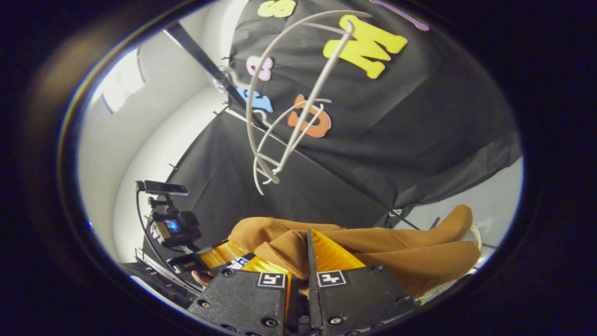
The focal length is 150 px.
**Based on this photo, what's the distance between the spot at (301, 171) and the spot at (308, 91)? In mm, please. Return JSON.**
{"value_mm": 643}

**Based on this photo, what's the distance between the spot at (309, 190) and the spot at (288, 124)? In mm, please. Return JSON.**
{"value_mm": 560}

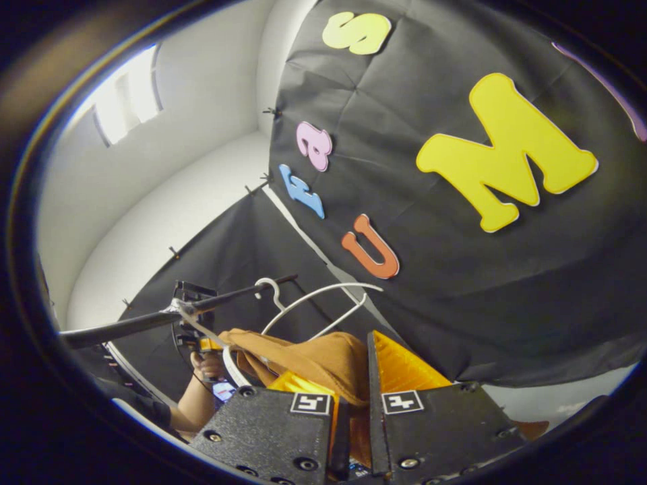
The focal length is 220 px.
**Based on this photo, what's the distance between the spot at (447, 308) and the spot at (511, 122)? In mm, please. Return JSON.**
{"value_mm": 698}

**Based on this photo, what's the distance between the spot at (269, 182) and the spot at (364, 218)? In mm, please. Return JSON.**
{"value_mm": 765}

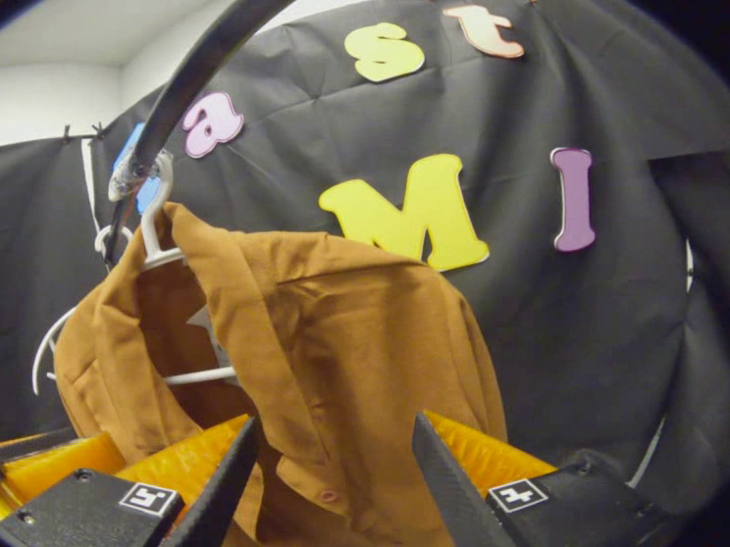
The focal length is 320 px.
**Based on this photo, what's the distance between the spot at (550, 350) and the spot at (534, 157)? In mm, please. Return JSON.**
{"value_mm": 549}

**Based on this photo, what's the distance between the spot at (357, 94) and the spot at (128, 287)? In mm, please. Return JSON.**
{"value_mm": 753}

